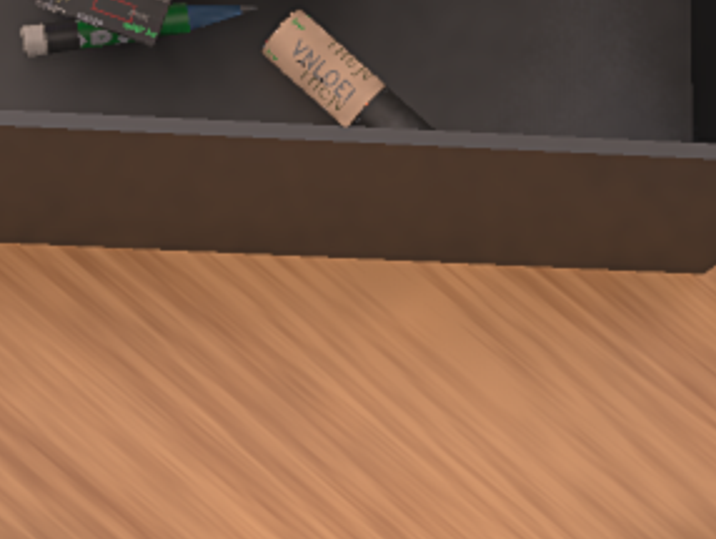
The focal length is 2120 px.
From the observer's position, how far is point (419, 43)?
0.782 m

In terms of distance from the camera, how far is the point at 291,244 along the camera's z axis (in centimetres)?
74.5

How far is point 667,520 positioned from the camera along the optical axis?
0.762 meters

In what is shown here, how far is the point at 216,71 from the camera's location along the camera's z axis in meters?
0.772

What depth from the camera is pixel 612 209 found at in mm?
677

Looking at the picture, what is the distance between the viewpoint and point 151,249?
2.493 feet

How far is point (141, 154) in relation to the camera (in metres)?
0.619
